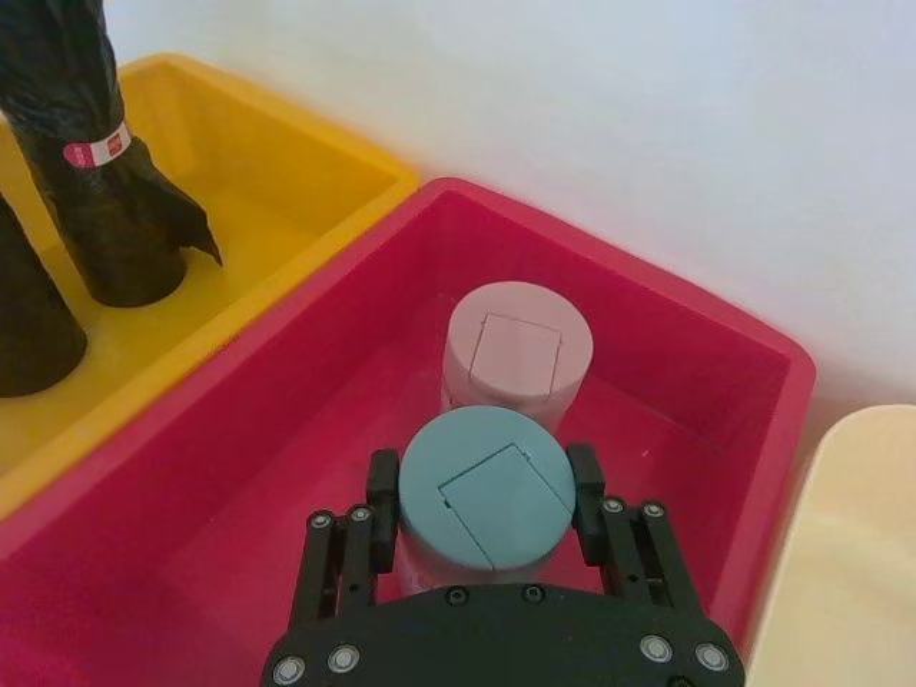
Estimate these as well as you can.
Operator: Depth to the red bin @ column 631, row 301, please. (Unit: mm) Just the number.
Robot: 237
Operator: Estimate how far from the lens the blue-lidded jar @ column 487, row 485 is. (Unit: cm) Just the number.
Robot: 16
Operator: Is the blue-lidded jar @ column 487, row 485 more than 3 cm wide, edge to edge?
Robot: Yes.
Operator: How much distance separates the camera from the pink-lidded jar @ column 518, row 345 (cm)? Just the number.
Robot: 19
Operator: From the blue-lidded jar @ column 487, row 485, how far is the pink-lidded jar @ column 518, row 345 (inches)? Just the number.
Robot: 2
